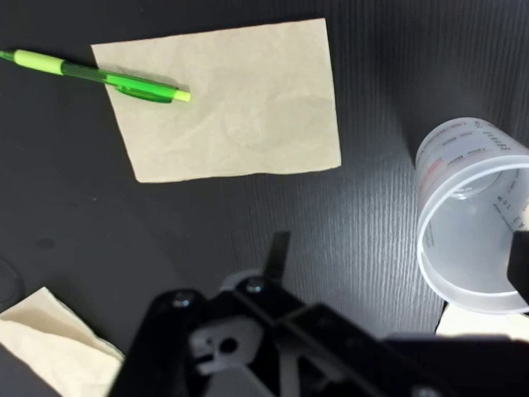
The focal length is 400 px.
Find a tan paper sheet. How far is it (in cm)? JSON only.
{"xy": [255, 124], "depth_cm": 29.7}
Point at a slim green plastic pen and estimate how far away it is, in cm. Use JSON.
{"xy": [147, 90], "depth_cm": 28.5}
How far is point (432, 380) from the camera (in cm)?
7.3
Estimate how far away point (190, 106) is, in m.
0.294
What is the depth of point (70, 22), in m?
0.274
